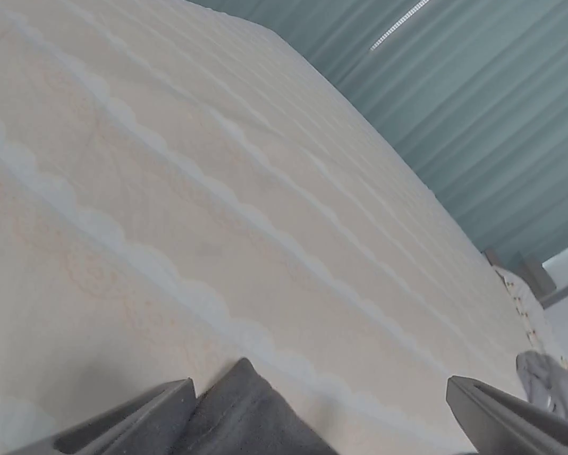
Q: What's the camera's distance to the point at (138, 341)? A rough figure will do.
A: The estimated depth of the point at (138, 341) from the camera is 10 centimeters.
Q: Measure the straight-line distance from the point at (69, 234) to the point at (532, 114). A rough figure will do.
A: The direct distance between the point at (69, 234) and the point at (532, 114) works out to 167 centimeters.
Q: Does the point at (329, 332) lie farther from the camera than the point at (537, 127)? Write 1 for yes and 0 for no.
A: 0
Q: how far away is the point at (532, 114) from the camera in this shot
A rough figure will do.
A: The image puts the point at (532, 114) at a depth of 98 centimeters.
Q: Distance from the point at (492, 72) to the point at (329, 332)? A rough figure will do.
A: The estimated distance from the point at (492, 72) to the point at (329, 332) is 147 centimeters.
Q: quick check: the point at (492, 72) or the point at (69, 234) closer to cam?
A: Between the point at (492, 72) and the point at (69, 234), the one more in the foreground is the point at (69, 234).
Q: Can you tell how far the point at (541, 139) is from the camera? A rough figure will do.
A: In camera coordinates, the point at (541, 139) has a depth of 102 centimeters.
